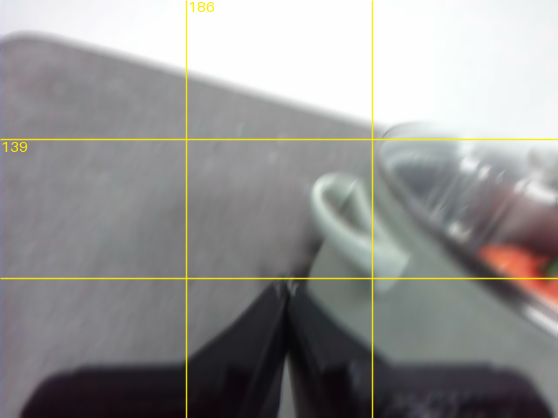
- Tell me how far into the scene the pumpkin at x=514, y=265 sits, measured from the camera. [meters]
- 0.288 metres
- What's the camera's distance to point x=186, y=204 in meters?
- 0.379 metres
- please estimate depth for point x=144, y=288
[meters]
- 0.278 metres
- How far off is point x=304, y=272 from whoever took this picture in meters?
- 0.345 metres
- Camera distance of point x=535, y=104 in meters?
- 0.786 metres
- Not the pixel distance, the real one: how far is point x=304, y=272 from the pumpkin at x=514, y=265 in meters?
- 0.160 metres
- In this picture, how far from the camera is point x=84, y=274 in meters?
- 0.272 metres
